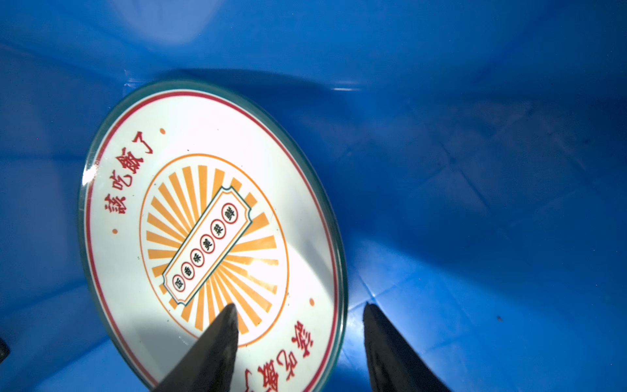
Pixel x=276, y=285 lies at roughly 127 millimetres from the camera.
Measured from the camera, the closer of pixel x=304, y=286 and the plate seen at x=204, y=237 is pixel x=304, y=286.
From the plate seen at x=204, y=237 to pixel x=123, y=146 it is 80 millimetres.
